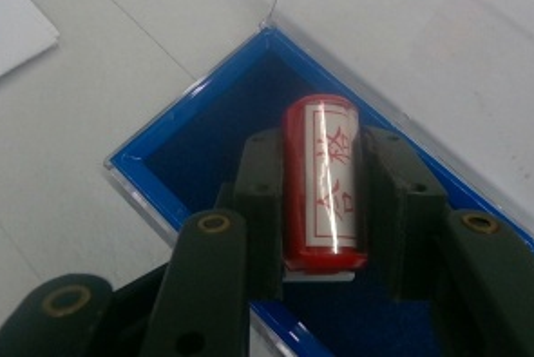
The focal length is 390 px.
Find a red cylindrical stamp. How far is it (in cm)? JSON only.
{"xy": [321, 125], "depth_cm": 9.9}
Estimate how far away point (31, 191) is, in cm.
14.8
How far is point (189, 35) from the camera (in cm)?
17.7
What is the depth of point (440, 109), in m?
0.172
